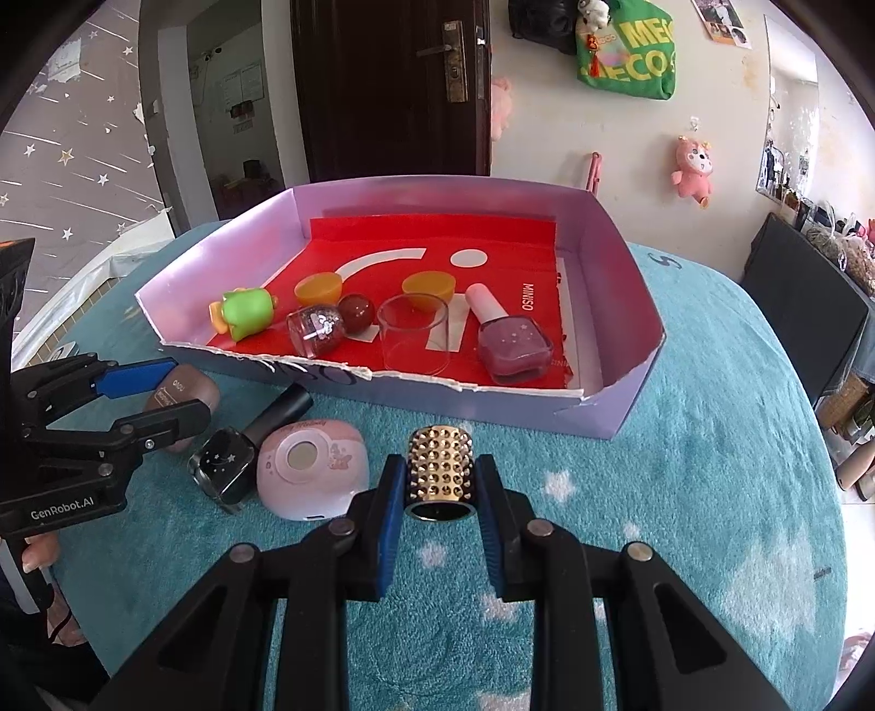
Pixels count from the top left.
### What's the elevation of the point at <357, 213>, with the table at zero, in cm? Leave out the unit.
3

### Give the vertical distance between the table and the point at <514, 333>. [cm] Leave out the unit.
2

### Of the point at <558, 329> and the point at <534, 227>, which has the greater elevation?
point at <534, 227>

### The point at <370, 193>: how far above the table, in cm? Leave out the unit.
5

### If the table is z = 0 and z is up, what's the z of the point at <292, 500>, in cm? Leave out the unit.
2

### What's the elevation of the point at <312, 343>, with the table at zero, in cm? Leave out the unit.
2

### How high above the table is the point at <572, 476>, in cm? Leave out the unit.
0

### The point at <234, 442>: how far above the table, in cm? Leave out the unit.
2

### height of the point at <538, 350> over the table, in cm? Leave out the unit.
2

